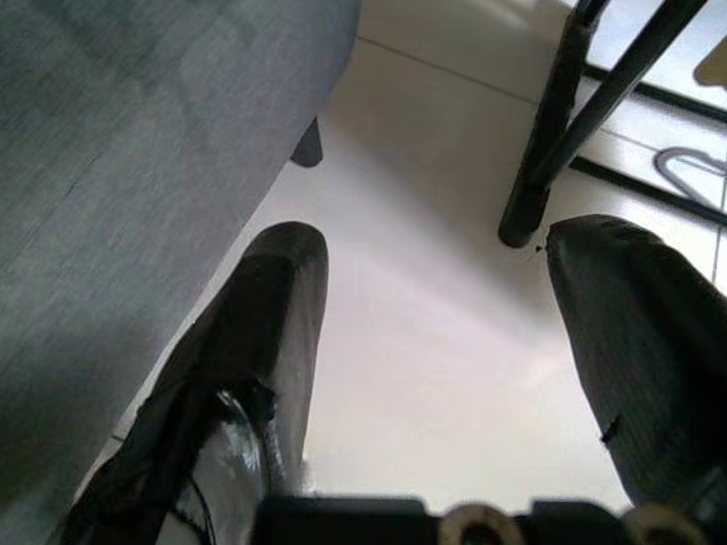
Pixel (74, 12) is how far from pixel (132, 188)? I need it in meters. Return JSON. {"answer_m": 0.084}
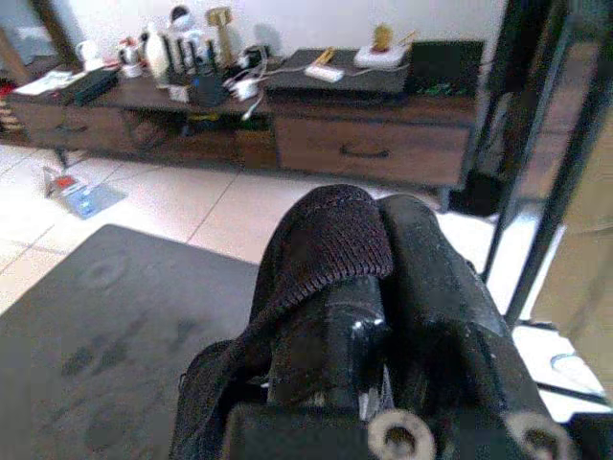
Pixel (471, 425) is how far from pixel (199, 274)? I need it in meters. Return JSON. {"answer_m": 0.603}
